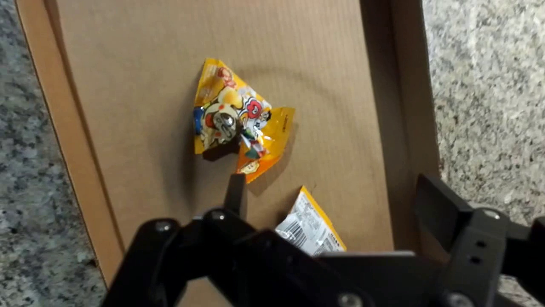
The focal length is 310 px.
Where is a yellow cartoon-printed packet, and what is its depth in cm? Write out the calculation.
Pixel: (237, 120)
Edges: (194, 99), (284, 149)
Size in pixels = √((284 - 194)² + (149 - 99)²) = 103 px
True size ≈ 8.9 cm
Depth = focal length · true size / size in pixels = 310 · 8.9 / 103 = 26.8 cm
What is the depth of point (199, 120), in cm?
26.4
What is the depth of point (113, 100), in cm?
26.5
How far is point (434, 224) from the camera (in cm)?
14.2
